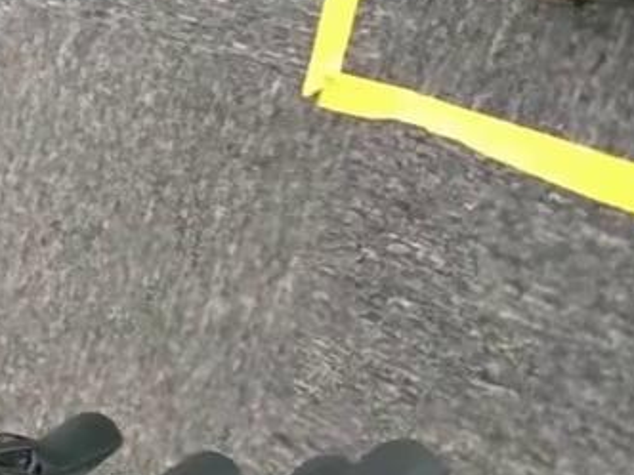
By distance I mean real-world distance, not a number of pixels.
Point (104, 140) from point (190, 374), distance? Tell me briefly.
approx 188 millimetres

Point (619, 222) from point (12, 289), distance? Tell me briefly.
approx 457 millimetres

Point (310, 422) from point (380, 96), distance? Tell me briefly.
approx 199 millimetres

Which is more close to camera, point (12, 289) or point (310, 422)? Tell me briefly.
It looks like point (310, 422) is nearer.

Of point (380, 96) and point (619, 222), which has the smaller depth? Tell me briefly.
The nearer one is point (619, 222).

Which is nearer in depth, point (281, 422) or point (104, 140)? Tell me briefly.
Going with point (281, 422).

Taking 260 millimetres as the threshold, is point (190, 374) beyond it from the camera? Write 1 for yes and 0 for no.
1

